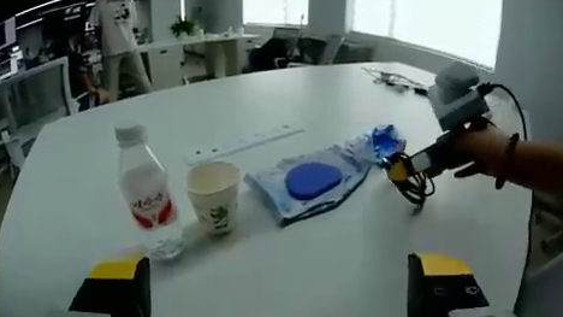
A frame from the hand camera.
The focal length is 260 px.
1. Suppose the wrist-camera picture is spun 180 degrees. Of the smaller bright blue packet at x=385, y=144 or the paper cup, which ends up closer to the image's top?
The paper cup.
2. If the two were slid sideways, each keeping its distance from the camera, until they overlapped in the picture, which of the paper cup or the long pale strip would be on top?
The paper cup.
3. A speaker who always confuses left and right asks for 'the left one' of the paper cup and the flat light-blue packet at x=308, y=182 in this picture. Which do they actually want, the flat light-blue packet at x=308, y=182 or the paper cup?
The flat light-blue packet.
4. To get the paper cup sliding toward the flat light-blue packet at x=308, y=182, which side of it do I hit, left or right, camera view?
Left.
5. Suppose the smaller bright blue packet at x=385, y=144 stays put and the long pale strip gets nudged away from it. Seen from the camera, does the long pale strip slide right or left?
Left.
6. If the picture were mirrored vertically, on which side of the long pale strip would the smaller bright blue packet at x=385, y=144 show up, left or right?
Right.
